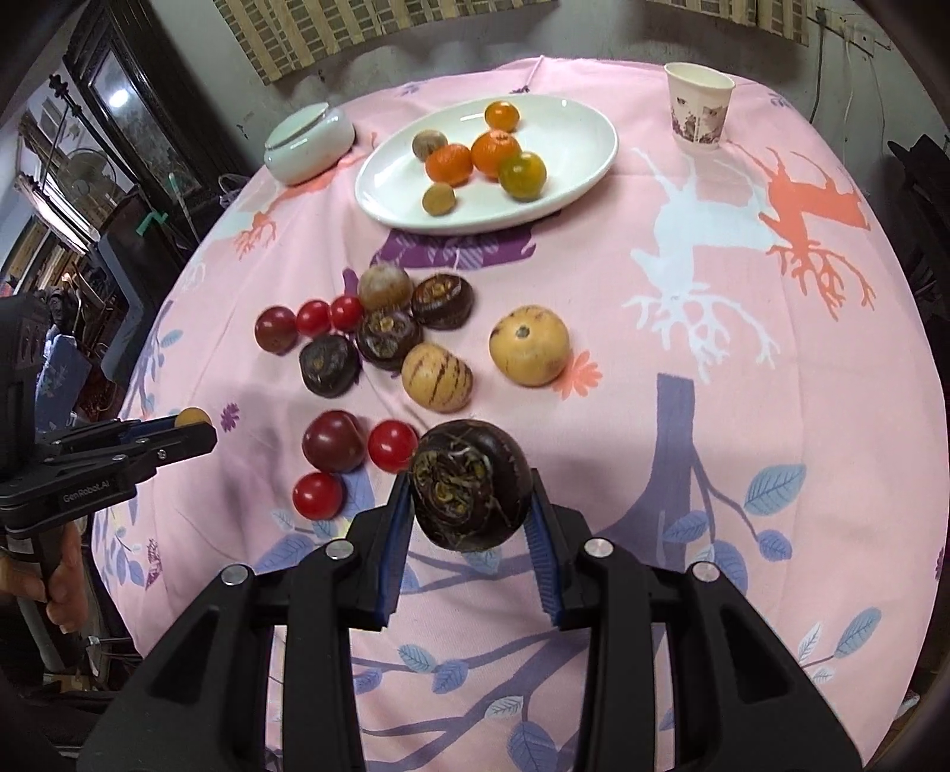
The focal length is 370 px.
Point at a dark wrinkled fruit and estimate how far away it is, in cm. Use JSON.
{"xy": [469, 475], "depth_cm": 9.9}
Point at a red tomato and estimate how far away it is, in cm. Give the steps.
Location: (393, 440)
Opposite edges: (380, 468), (401, 422)
Apparent size = sqrt((401 - 380)^2 + (468 - 422)^2) = 51 px
Actual size ≈ 2.9 cm
Distance from the camera = focal length * actual size / apparent size = 370 * 2.9 / 51 = 21.0 cm
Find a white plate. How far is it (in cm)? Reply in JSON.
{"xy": [572, 138], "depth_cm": 29.7}
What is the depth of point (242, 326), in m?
0.321
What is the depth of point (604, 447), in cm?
18.9
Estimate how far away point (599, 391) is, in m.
0.201
